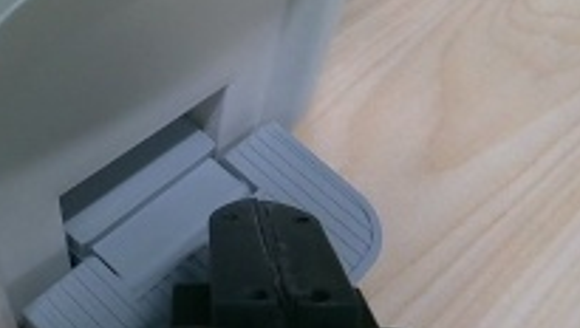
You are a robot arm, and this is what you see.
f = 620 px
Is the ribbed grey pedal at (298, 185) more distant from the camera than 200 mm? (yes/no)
No.

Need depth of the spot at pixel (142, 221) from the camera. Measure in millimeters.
119

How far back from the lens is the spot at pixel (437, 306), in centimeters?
13.4

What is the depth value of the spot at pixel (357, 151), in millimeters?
161

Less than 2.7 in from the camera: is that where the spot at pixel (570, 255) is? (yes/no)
No.

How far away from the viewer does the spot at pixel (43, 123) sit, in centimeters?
8.0

